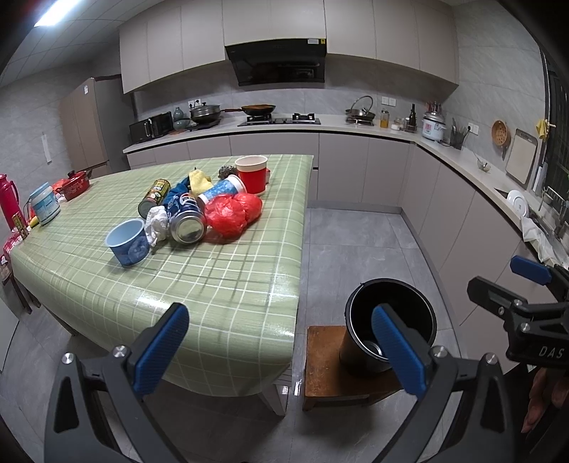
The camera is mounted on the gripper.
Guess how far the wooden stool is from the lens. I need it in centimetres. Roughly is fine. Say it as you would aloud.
Fifty-six centimetres
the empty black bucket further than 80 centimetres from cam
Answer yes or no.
No
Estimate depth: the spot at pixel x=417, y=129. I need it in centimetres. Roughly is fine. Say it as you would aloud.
One hundred seventy-five centimetres
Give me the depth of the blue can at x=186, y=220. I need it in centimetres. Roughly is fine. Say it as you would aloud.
Thirty-two centimetres
